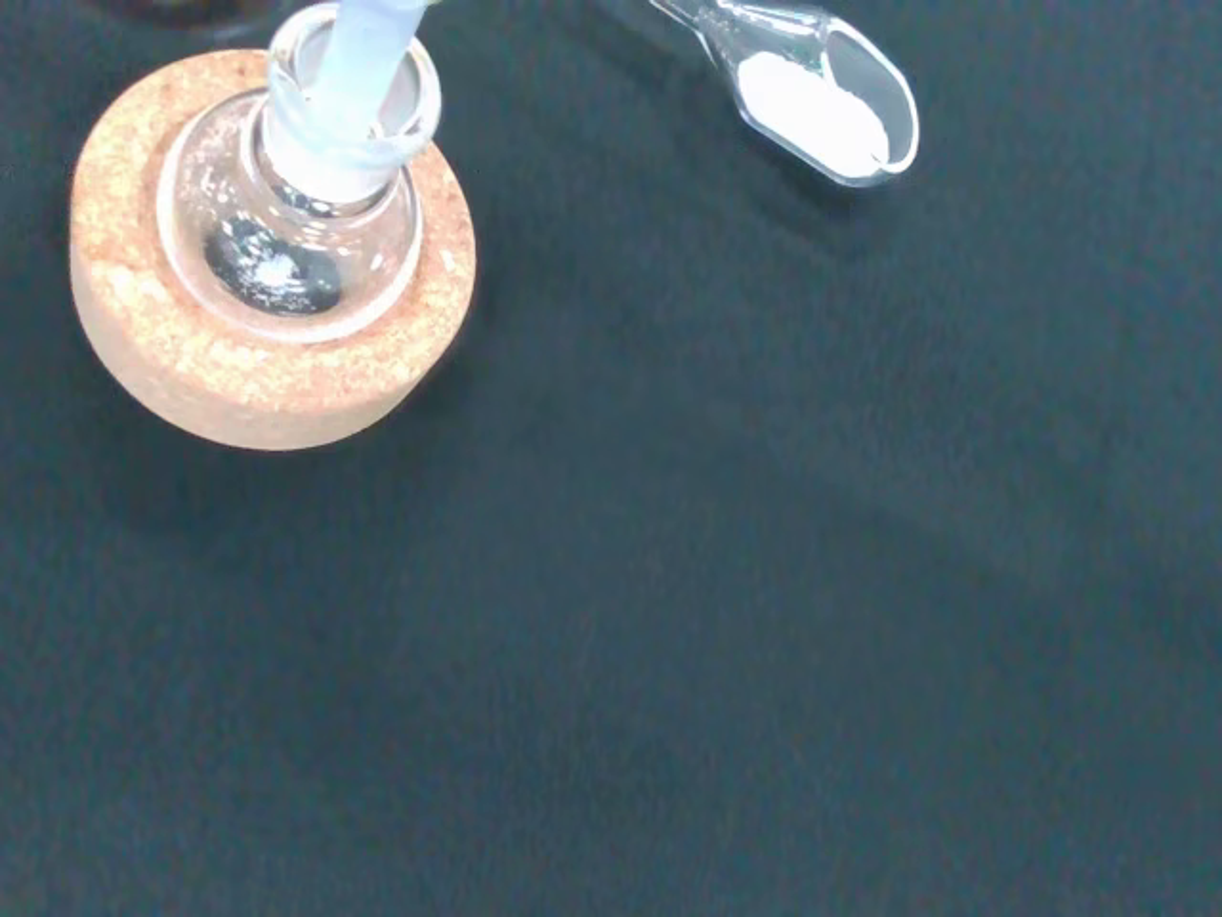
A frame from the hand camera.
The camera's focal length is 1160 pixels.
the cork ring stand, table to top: 32mm
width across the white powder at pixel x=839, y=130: 20mm
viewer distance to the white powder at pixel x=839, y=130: 334mm
